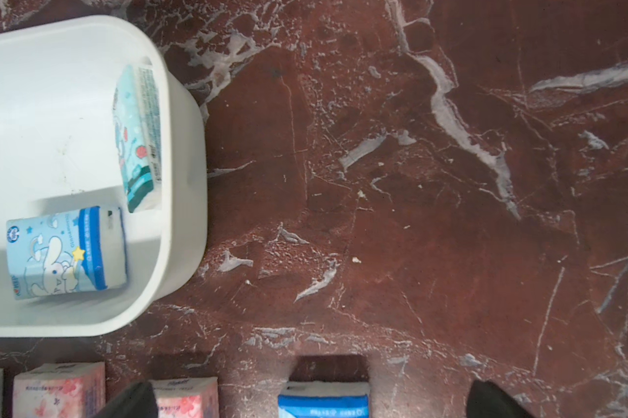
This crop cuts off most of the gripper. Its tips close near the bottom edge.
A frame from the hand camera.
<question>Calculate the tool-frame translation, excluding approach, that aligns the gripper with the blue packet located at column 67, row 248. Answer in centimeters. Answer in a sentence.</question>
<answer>In the gripper's own frame, pointing the fingers straight at the blue packet located at column 67, row 248 calls for a shift of 16.1 centimeters left and 3.1 centimeters down.</answer>
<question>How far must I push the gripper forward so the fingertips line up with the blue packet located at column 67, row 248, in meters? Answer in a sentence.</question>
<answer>Along where the gripper points, the separation between its tips and the blue packet located at column 67, row 248 is 0.120 meters.</answer>
